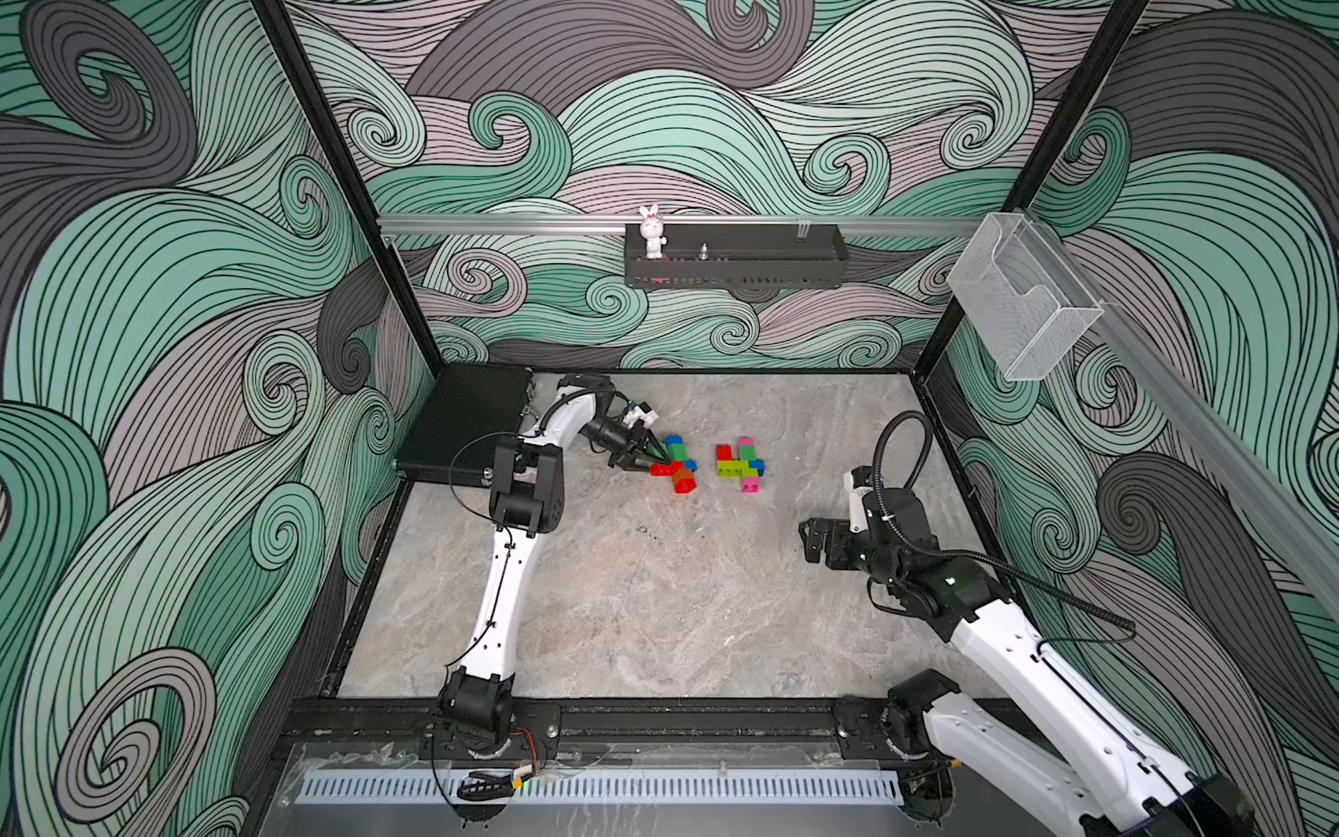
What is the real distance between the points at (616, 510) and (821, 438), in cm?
47.7
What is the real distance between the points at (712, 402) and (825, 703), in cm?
63.2
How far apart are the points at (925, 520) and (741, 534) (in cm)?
41.6
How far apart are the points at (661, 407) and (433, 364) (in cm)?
56.4
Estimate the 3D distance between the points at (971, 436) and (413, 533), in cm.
116.0
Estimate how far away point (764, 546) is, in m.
0.946
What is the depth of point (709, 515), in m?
0.987
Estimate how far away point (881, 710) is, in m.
0.759
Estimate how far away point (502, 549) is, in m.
0.695
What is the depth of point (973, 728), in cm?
58.1
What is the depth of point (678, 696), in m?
0.781
